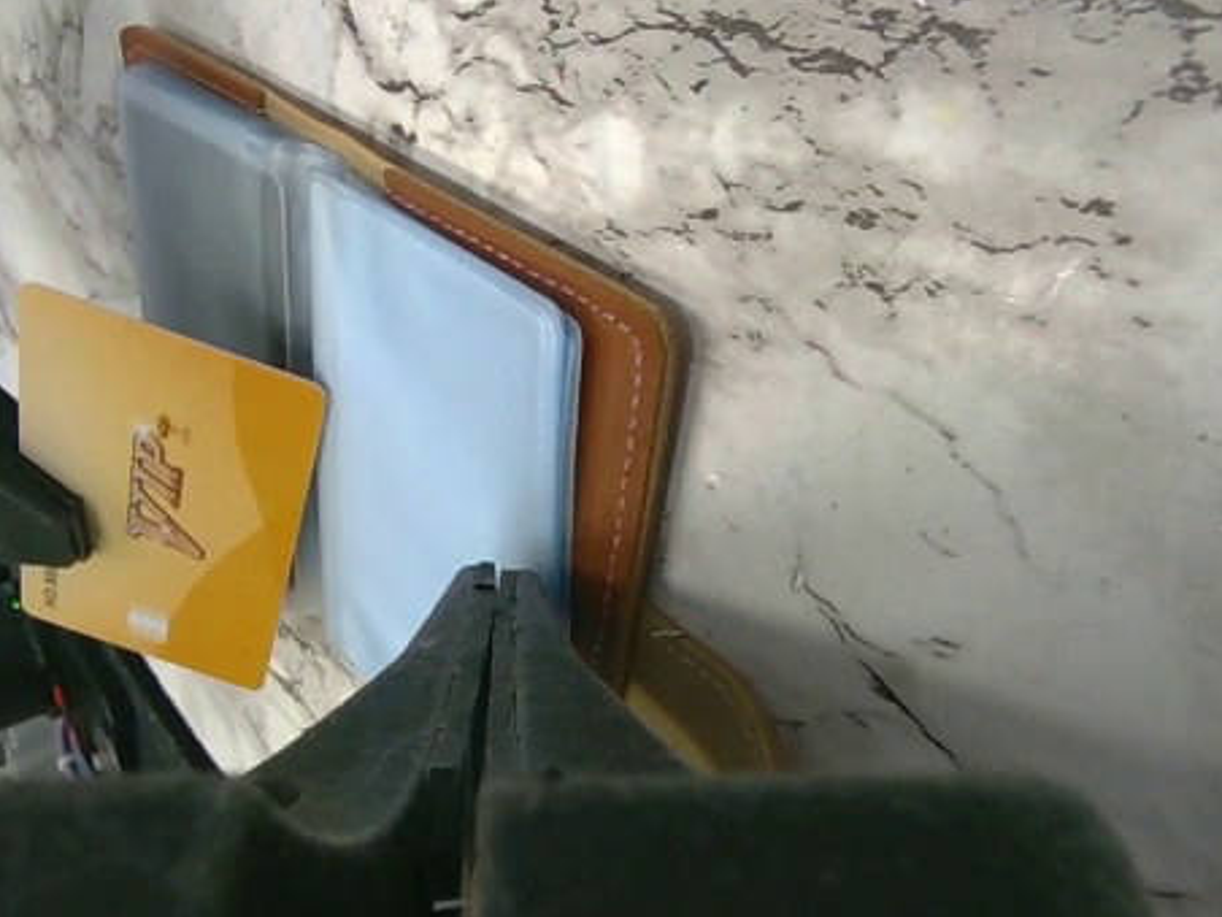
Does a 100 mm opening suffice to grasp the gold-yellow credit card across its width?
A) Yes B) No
A
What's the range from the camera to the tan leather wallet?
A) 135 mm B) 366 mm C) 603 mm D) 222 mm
A
